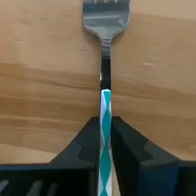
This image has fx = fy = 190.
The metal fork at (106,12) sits 6 cm from the gripper's fingertips.
